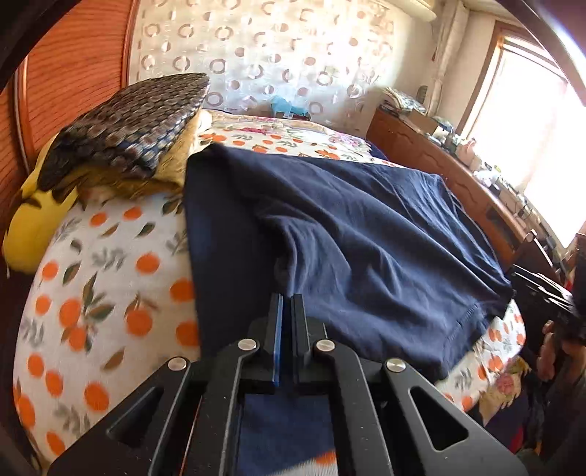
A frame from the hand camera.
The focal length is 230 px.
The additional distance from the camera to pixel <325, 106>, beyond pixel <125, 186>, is 62.1 inches.
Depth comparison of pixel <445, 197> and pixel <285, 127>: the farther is pixel <285, 127>.
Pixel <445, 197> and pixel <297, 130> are 40.4 inches apart.
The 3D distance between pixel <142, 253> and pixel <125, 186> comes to 2.9 inches.
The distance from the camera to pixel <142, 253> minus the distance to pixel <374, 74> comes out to -53.5 inches.
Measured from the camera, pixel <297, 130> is 46.1 inches away.
